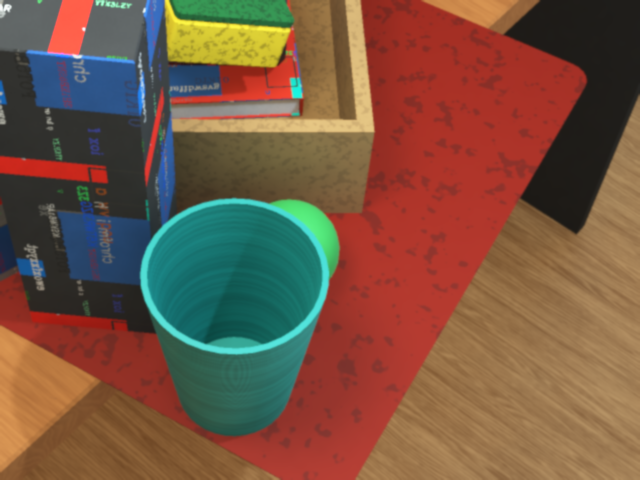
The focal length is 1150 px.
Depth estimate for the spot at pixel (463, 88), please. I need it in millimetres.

776 mm

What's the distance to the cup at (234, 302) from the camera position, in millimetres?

624 mm

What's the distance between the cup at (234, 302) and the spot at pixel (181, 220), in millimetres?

78 mm

